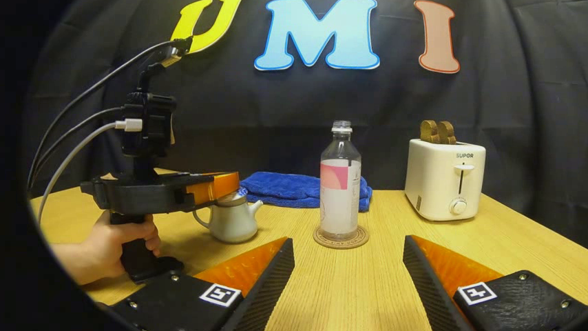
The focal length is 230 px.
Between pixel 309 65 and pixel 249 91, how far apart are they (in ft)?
0.546

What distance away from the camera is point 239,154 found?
1.883ft

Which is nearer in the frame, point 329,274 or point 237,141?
point 329,274

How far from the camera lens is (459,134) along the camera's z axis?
44.1 centimetres

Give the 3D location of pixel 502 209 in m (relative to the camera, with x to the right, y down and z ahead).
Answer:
(0.411, 0.121, 0.287)

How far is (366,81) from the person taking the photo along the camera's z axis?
46.3 centimetres

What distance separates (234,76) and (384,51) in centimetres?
39.4

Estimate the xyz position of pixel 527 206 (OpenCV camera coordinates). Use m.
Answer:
(0.757, 0.194, 0.403)

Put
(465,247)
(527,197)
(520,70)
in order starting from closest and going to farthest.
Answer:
(465,247) < (520,70) < (527,197)

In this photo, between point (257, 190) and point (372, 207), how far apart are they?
0.754 ft

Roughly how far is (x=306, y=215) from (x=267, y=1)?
0.650 metres

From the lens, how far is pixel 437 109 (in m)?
0.444

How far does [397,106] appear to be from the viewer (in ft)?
1.521

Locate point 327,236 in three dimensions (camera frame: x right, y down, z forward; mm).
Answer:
(42, 114, 293)

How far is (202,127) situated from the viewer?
579mm

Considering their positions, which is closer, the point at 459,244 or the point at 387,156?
the point at 459,244

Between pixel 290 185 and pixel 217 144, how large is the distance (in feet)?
0.867

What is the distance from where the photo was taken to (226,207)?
0.927 ft

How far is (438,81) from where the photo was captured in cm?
42.7

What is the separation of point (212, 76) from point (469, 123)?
721mm

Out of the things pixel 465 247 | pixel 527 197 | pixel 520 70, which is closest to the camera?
pixel 465 247

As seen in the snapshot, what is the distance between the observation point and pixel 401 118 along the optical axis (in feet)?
1.538
